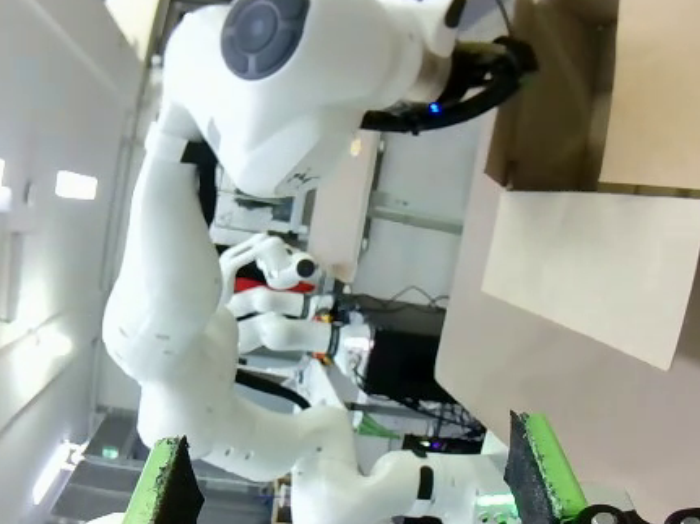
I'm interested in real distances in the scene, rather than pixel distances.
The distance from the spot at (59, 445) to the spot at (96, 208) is 2.0 m.
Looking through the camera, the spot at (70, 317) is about 4.5 m away.
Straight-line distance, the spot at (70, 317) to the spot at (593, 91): 4.6 m.
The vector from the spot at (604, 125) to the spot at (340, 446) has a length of 0.6 m.
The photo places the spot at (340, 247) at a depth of 2.2 m.
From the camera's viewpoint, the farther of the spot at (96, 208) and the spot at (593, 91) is the spot at (96, 208).
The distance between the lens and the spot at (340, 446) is 0.9 m.
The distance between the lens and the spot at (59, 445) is 4.3 m.
